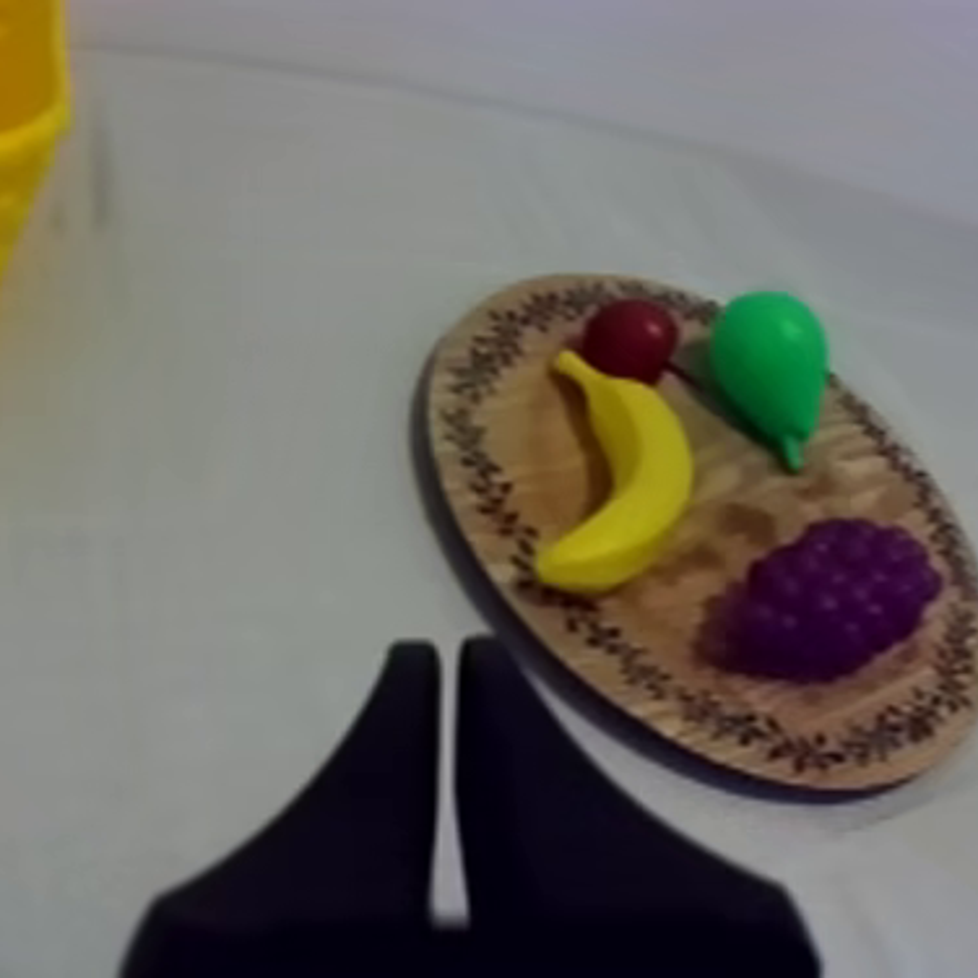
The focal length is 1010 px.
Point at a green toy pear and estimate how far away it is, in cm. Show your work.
Position in the image: (766, 342)
Endpoints: (768, 292), (768, 443)
Size in the image = 443 - 292 = 151 px
Physical size: about 8.4 cm
Distance = focal length * physical size / size in the image = 1010 * 8.4 / 151 = 56.2 cm
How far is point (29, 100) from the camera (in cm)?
41.7
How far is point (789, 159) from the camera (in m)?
0.827
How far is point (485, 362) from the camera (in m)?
0.495
